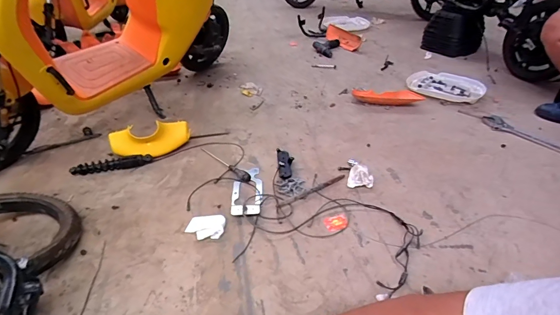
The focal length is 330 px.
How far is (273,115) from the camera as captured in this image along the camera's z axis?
154.7 centimetres

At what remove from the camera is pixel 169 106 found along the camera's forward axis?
5.318 ft

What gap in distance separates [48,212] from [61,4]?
4.782 ft

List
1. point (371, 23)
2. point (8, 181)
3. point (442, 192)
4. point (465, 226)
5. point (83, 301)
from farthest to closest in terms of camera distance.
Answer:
point (371, 23)
point (8, 181)
point (442, 192)
point (465, 226)
point (83, 301)

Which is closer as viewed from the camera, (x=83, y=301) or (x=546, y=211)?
(x=83, y=301)

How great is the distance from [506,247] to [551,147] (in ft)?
2.10

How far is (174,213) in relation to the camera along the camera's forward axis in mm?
1067

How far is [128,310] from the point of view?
2.664 ft

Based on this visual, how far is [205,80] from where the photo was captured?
185.8 cm

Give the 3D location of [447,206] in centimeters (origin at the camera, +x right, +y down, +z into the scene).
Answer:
(54.1, 15.8, 106.7)

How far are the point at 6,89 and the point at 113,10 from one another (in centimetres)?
168.9

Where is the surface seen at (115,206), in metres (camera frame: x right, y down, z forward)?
(-0.538, 0.160, 1.098)

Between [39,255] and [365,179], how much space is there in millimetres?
964

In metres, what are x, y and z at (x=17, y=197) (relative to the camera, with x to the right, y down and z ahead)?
(-0.792, 0.121, 1.017)

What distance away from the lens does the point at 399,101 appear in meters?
1.57

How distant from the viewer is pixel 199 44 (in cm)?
172.4

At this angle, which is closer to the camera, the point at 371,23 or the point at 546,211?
the point at 546,211

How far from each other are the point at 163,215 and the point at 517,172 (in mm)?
1240

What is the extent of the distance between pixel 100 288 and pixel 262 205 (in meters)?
0.49

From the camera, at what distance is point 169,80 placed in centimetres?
184.9

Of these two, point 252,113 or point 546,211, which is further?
point 252,113

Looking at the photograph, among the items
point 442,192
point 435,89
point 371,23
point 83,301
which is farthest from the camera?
point 371,23

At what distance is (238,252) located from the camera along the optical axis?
0.94 meters
